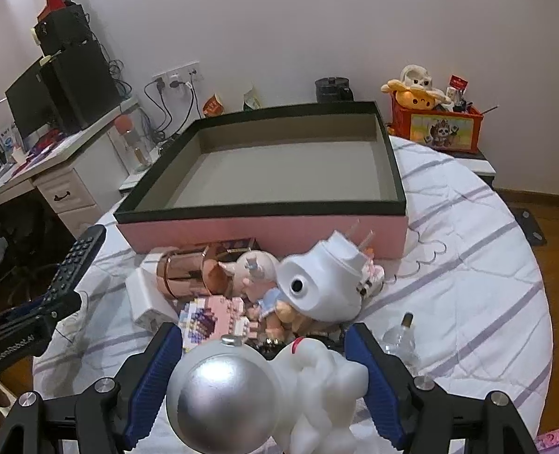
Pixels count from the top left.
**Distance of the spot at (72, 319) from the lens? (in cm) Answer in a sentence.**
From the lens, the spot at (72, 319) is about 24.0 centimeters away.

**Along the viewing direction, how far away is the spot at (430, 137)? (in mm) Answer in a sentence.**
The camera is separated from the spot at (430, 137) by 901 millimeters.

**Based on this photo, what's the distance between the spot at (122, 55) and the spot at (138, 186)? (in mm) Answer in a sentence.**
The actual distance between the spot at (122, 55) and the spot at (138, 186) is close to 1202 millimeters.

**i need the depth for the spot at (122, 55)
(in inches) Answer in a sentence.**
From the viewpoint of this photo, the spot at (122, 55) is 40.7 inches away.

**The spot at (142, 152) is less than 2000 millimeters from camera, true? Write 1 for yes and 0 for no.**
1

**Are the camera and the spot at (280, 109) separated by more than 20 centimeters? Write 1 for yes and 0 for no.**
1

